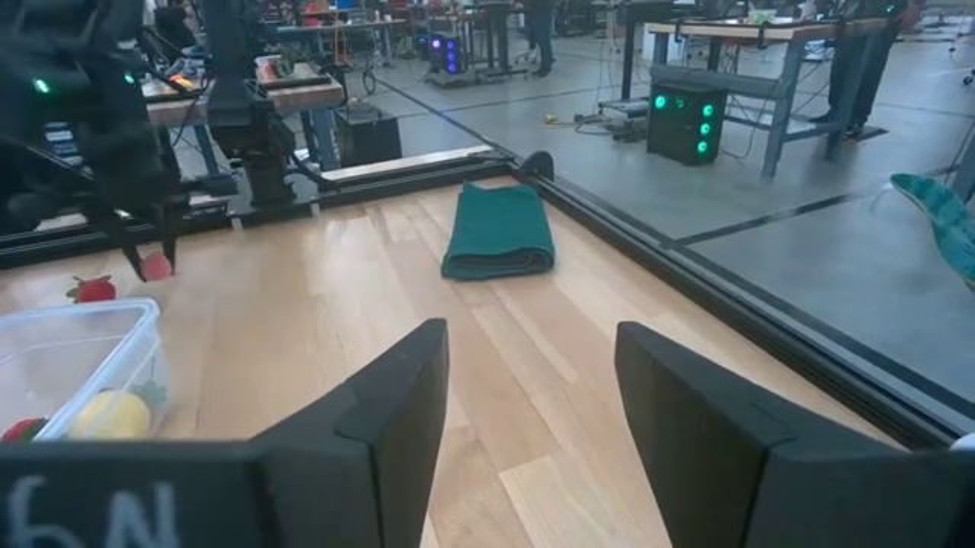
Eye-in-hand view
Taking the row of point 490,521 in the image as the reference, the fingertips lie above it.
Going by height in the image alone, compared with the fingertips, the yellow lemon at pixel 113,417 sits lower.
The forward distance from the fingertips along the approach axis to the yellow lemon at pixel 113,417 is 15.2 centimetres.
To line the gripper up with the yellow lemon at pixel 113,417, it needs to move 23.9 centimetres to the left.
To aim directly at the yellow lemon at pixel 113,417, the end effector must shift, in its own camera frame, down.
